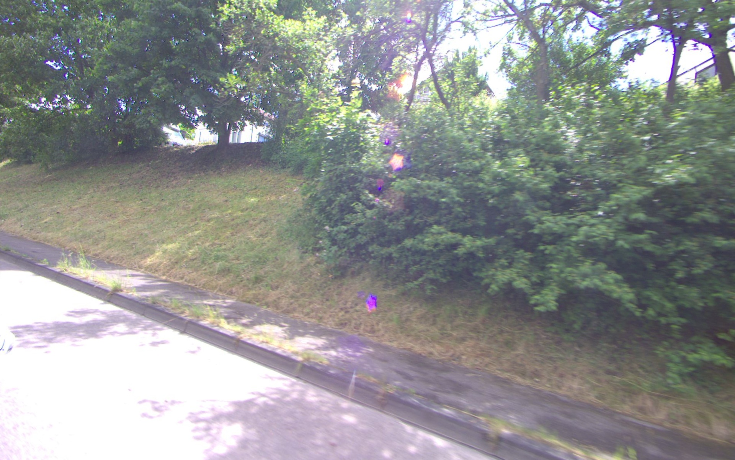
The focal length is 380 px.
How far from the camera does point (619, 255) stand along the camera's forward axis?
4.43 metres

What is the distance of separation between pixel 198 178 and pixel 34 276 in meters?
9.39

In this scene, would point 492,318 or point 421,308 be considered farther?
point 421,308

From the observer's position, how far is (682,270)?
408 cm

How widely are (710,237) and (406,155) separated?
424 centimetres

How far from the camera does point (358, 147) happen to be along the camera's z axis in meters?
7.78

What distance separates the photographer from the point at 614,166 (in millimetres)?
4631

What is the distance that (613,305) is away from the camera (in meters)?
5.06

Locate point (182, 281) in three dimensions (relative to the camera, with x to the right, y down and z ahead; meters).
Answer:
(-3.78, 0.80, 7.65)

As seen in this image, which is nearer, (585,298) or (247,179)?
(585,298)

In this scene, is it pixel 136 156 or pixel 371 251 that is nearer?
pixel 371 251

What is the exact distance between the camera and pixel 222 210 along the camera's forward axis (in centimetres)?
1091

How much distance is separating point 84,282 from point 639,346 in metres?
8.36

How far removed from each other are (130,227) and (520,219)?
416 inches

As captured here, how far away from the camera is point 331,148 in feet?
25.3

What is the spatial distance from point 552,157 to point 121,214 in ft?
41.8

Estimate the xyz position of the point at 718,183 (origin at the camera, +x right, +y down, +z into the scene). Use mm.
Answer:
(3783, -597, 4091)

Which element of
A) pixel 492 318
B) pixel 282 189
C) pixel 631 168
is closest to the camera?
pixel 631 168

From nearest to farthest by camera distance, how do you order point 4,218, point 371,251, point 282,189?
point 371,251, point 282,189, point 4,218

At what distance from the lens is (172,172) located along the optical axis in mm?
17333

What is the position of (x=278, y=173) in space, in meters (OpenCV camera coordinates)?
(-3.49, -2.48, 14.60)

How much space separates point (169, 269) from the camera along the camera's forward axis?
8171mm

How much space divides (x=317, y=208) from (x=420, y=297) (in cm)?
310
